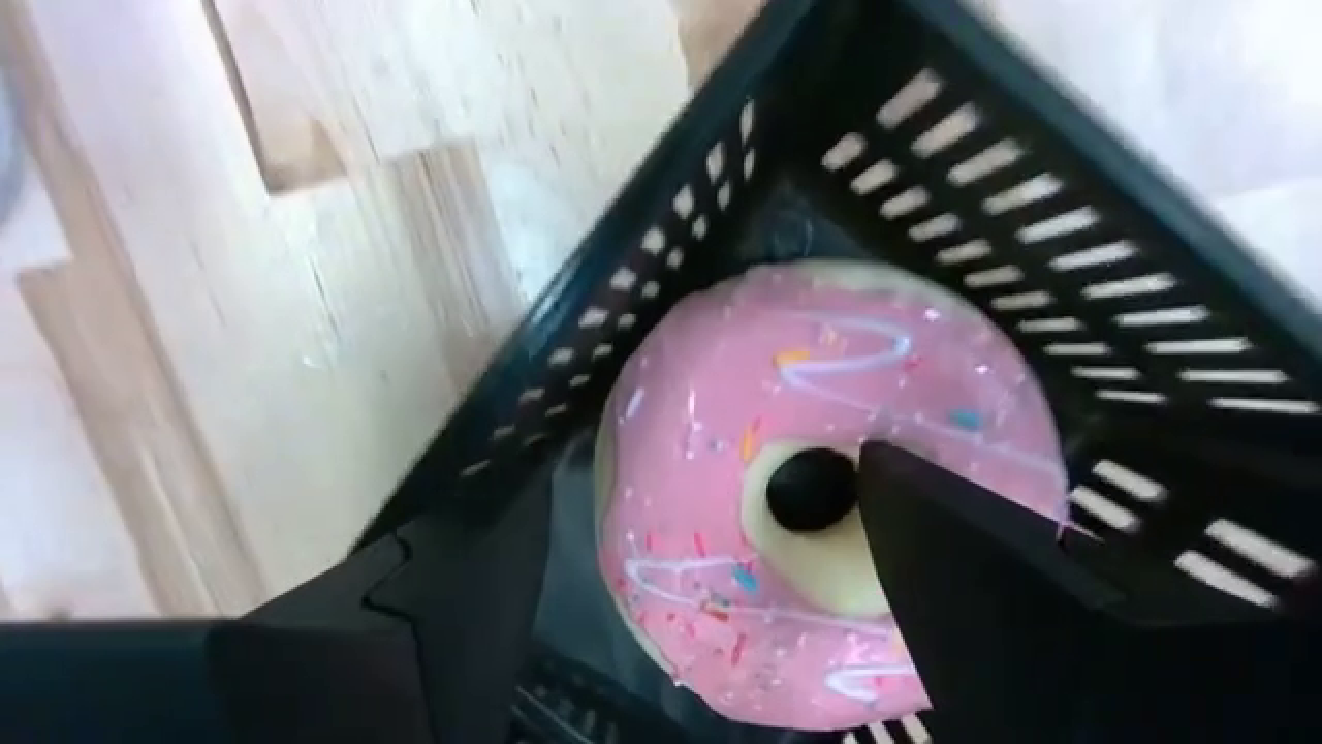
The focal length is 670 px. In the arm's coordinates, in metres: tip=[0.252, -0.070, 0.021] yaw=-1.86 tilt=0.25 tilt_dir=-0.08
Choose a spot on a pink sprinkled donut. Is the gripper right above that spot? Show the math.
Pink sprinkled donut: pixel (721, 404)
Going straight down, the gripper lands at: (722, 480)
Error right in the image ≈ -0.001 m
Error up in the image ≈ 0.012 m
Image right, in the arm's axes = (cos(yaw), sin(yaw)) = (cos(-1.86), sin(-1.86)) = (-0.285, -0.958)
Image up, in the arm's axes = (-sin(yaw), cos(yaw)) = (0.958, -0.285)
Move = error right × image right + error up × image up = -0.001 × (-0.285, -0.958) + 0.012 × (0.958, -0.285) = (0.012, -0.002) m
Target = tip + move = (0.252, -0.070) + (0.012, -0.002) = (0.264, -0.072) m
Length of the move = √(0.012² + (-0.002)²) = 0.012 m
Lined up (within 0.02 m)? 0.012 < 0.02, so yes
